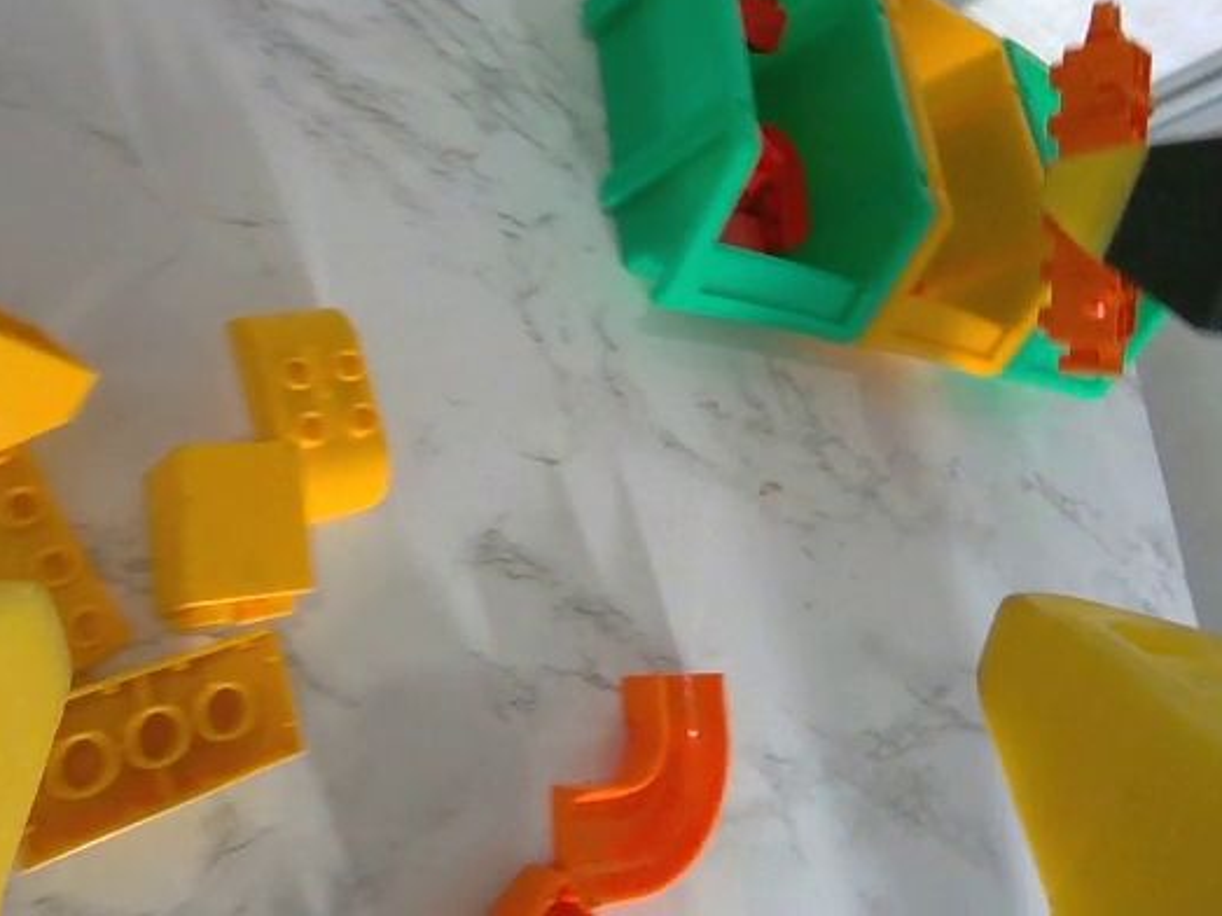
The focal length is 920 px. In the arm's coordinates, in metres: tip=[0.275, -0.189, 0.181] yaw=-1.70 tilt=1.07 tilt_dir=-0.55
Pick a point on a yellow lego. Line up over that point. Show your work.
Yellow lego: at (150, 739)
Where the gripper would land: (126, 691)
Offset right in the image ≈ 0.007 m
Offset up in the image ≈ -0.009 m
Image right, in the arm's axes = (cos(yaw), sin(yaw)) = (cos(-1.70), sin(-1.70)) = (-0.129, -0.992)
Image up, in the arm's axes = (-sin(yaw), cos(yaw)) = (0.992, -0.129)
Move = offset right · image right + offset up · image up = 0.007 · (-0.129, -0.992) + (-0.009) · (0.992, -0.129) = (-0.010, -0.006) m
Goal = tip + move = (0.275, -0.189) + (-0.010, -0.006) = (0.265, -0.195) m
Length of the move = √((-0.010)² + (-0.006)²) = 0.012 m
Lined up before moving (within 0.02 m)? 0.012 < 0.02, so yes
